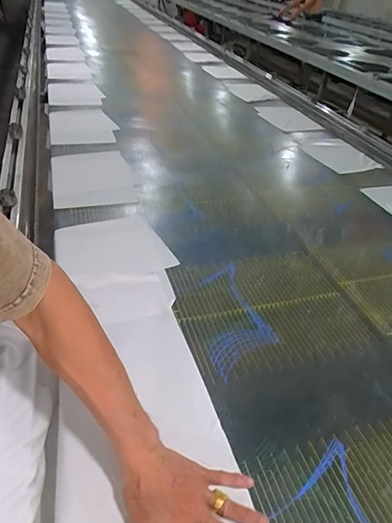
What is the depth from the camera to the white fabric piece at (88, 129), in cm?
132.1
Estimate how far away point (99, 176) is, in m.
1.019
